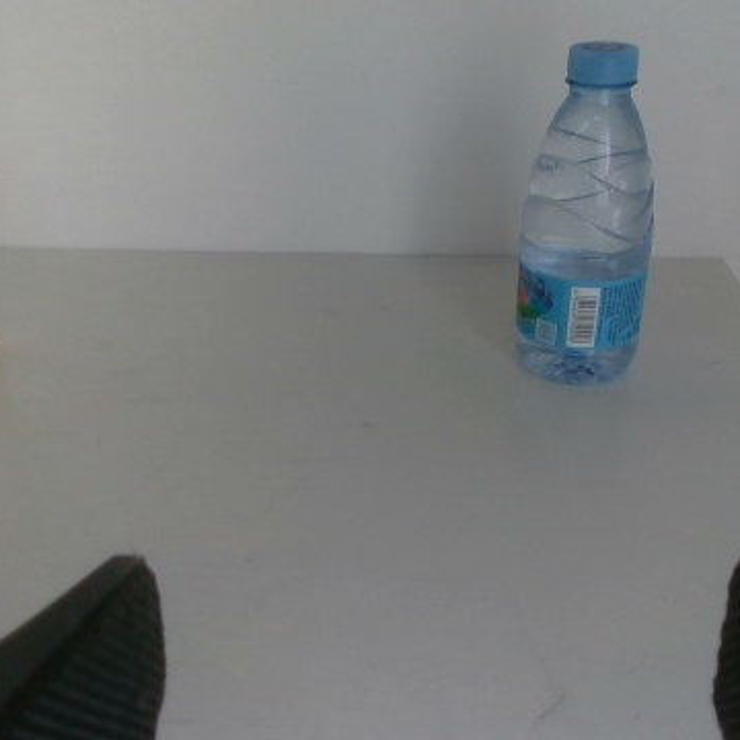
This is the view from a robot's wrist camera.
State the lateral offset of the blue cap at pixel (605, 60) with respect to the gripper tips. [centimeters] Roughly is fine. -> 9 centimeters right.
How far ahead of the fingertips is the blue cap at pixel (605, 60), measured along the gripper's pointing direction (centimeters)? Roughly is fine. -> Still 34 centimeters.
